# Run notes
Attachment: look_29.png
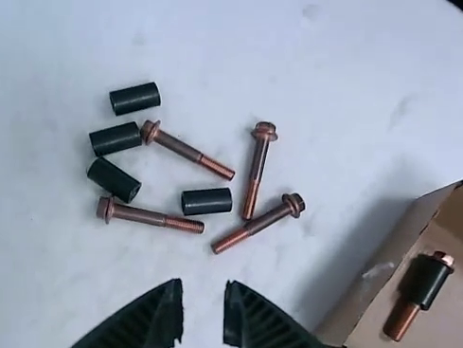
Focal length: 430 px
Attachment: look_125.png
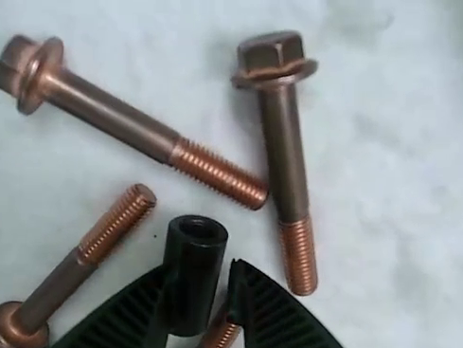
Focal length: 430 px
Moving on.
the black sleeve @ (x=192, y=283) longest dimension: 4cm.
